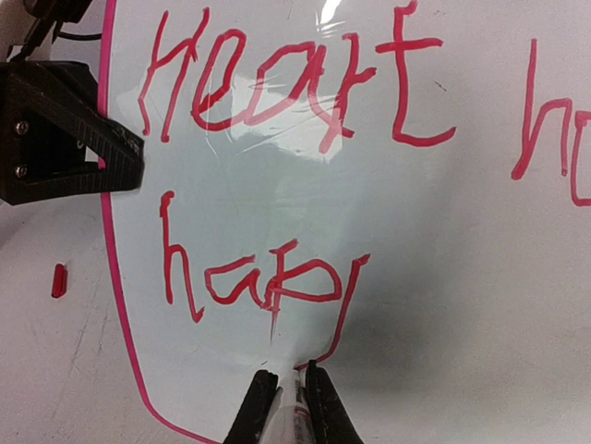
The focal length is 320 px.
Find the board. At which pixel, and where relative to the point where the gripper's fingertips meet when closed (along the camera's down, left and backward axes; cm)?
(443, 278), offset (-3.1, -5.3, -1.0)

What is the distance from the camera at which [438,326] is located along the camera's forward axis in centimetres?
10.9

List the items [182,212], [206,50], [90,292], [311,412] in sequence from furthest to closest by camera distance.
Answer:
[90,292] > [182,212] > [206,50] > [311,412]

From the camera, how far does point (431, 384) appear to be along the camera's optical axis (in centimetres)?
11.8

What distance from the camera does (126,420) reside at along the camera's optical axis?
0.201m

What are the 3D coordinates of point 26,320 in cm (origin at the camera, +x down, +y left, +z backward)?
(10.8, 28.7, -25.5)

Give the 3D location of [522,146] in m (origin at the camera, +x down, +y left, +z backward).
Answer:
(-0.025, -0.077, -0.084)

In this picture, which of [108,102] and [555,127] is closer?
[555,127]

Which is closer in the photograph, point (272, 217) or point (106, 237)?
point (272, 217)

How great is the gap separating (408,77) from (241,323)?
11.4 centimetres

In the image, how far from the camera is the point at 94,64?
1.519 feet

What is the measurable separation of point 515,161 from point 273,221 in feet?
0.286

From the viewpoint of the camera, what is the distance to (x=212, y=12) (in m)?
0.095

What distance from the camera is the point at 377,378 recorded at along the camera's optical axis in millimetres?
124

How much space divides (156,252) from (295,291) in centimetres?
6.3

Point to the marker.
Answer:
(294, 402)

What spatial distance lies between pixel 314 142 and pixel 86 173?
98mm

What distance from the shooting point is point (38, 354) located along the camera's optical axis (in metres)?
0.231

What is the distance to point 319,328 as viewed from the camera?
4.81 inches
